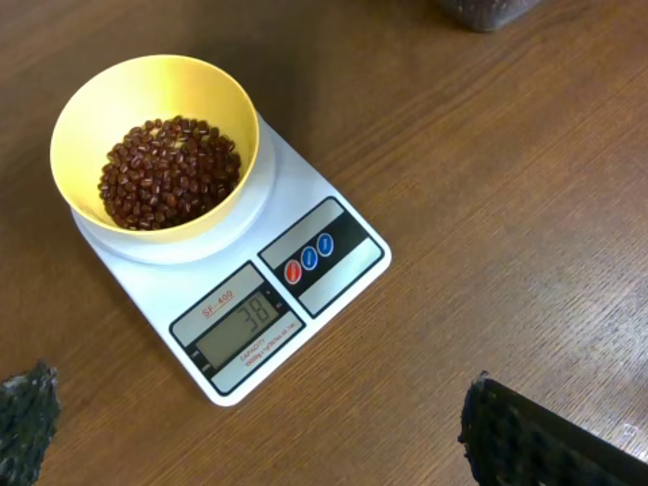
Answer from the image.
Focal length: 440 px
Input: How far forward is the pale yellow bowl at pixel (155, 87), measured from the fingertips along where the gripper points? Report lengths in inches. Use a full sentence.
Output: Ignoring sideways offset, the pale yellow bowl at pixel (155, 87) is ahead of the fingertips along the approach axis by 9.0 in.
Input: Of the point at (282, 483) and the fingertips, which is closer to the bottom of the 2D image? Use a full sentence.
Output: The point at (282, 483) is nearer the bottom of the 2D image than the fingertips.
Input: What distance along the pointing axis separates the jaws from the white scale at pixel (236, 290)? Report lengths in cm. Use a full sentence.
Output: Projected onto the approach axis, the distance from the fingertips to the white scale at pixel (236, 290) comes to 16.8 cm.
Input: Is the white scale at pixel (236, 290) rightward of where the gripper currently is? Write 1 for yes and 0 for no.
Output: 0
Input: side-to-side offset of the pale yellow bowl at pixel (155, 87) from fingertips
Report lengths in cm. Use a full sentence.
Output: Lining my fingers up with the pale yellow bowl at pixel (155, 87) takes a sideways move of 7.2 cm left.
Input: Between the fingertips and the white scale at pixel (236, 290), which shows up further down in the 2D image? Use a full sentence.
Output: The fingertips are further down in the 2D image.
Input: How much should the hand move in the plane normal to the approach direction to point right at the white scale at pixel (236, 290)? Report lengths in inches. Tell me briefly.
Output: Shift 0.7 in left and 3.1 in down.
